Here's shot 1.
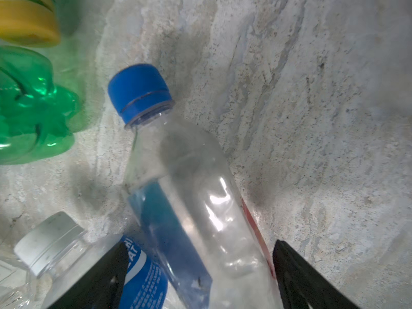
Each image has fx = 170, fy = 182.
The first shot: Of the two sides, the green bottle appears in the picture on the left.
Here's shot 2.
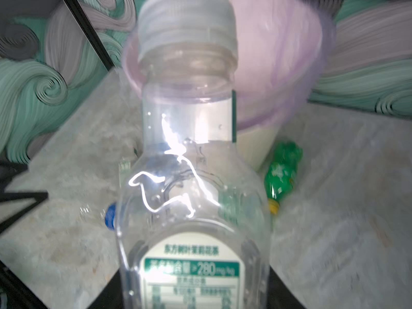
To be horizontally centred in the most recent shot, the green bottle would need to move left.
